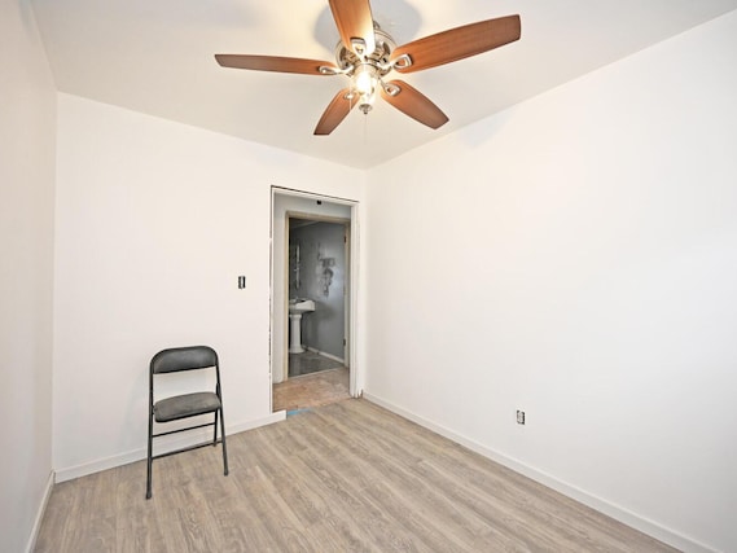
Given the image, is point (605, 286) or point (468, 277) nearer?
point (605, 286)

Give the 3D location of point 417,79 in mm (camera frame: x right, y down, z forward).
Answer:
(292, -1165, 1937)

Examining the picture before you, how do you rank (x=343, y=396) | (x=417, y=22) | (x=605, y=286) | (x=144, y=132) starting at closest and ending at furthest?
(x=417, y=22)
(x=605, y=286)
(x=144, y=132)
(x=343, y=396)

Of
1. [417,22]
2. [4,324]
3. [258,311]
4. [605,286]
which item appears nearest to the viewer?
[4,324]

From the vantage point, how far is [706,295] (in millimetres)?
1530

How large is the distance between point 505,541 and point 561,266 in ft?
5.04

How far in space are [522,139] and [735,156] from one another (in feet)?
3.41

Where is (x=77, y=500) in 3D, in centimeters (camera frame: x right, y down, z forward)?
(-170, 130, 192)

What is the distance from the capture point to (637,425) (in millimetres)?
1724

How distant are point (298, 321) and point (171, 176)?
10.8 ft

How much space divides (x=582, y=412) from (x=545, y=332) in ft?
1.62

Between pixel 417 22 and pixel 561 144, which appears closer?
pixel 417 22

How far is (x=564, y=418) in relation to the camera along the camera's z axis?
6.60 ft

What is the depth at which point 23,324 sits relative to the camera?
1.47 m

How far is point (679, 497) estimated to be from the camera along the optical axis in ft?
5.23

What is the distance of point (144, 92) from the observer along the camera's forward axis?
6.87ft

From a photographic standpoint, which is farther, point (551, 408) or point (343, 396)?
point (343, 396)

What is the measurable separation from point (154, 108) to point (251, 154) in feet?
2.44

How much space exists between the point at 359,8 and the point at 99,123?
82.5 inches

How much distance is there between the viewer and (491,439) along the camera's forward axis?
2.39 metres

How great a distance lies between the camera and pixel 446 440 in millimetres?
2651

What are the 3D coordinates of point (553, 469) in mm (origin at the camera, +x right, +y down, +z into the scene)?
(1168, 1216, 2060)

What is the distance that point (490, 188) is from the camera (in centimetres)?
241
